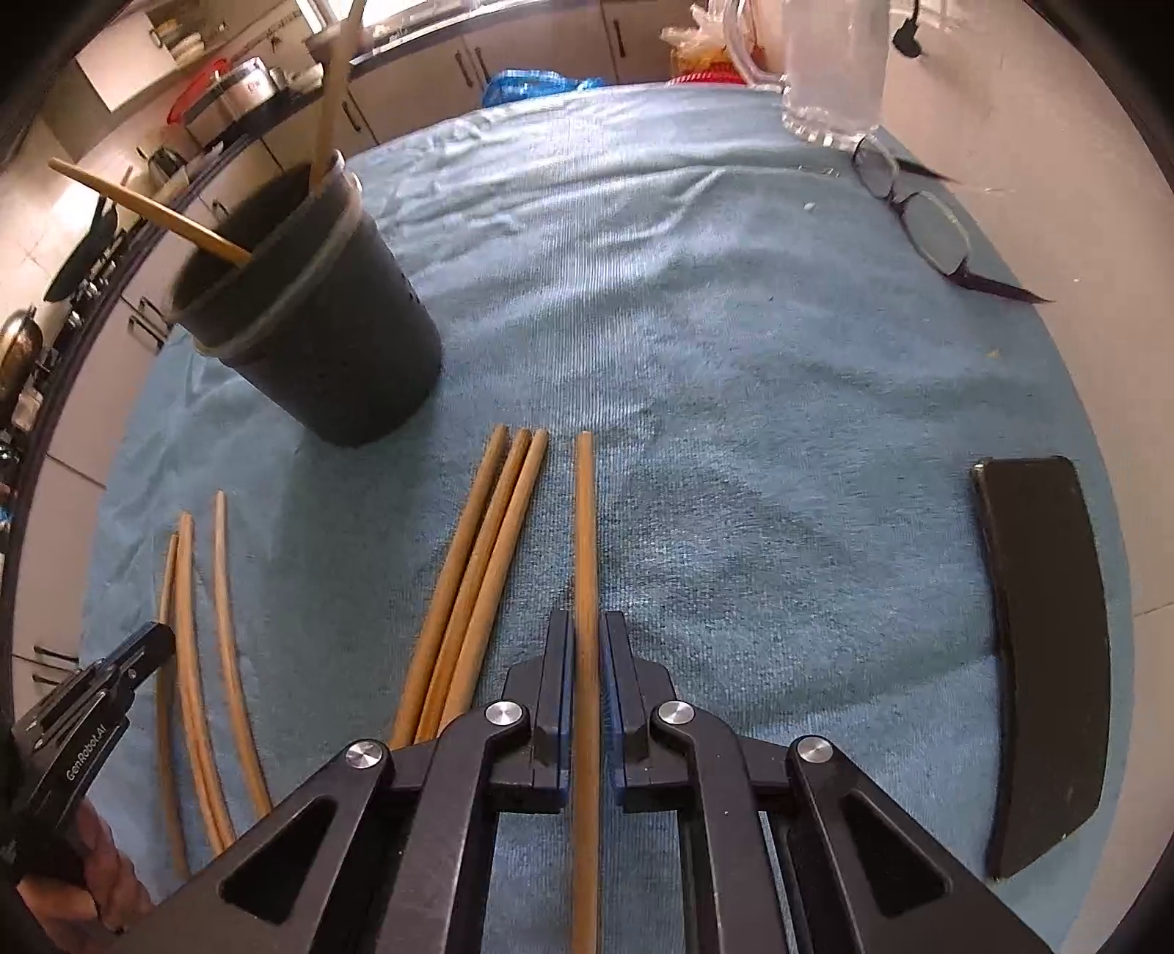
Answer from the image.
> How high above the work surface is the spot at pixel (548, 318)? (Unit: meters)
It's 0.00m up.
